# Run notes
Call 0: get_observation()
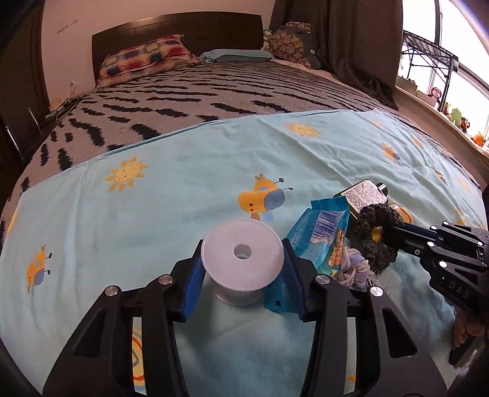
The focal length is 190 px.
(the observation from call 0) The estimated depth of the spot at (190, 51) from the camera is 112.4 cm.
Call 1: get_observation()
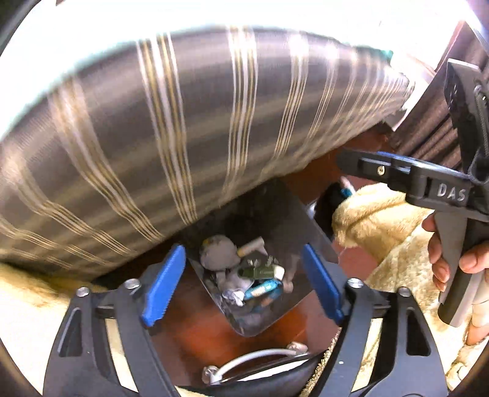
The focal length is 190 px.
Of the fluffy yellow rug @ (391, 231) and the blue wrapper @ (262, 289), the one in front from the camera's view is the fluffy yellow rug.
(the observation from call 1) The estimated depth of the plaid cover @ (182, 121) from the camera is 8.1 cm.
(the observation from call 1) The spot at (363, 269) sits 50.8 cm from the camera.
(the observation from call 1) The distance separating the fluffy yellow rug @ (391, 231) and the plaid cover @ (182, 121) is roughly 35.9 cm.
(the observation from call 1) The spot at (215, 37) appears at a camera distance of 6.1 cm.
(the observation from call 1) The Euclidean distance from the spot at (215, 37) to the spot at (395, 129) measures 134.6 cm.
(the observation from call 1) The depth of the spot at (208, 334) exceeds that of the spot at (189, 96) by 27.9 cm.
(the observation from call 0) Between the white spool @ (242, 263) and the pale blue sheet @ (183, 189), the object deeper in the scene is the pale blue sheet.
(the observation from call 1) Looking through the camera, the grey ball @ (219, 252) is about 36.8 cm away.
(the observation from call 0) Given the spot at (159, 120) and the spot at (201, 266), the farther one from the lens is the spot at (159, 120).
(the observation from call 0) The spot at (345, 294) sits 6.3 cm from the camera.
